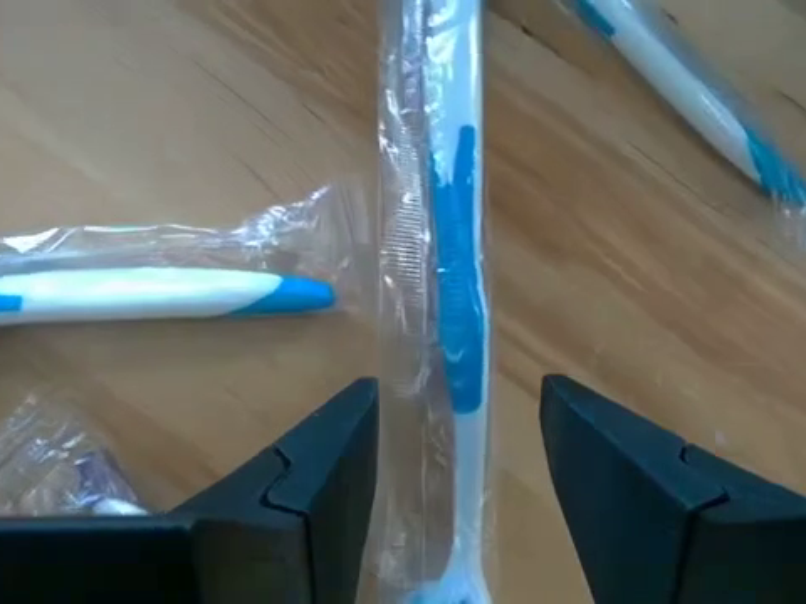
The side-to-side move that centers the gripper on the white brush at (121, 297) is 7.0 cm left.
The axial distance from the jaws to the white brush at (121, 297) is 0.6 cm.
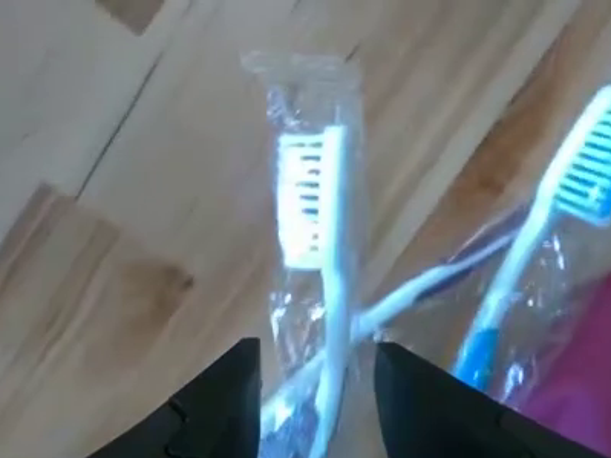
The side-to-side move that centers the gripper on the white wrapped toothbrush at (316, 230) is 0.2 cm right.
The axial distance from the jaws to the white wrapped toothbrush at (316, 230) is 2.9 cm.
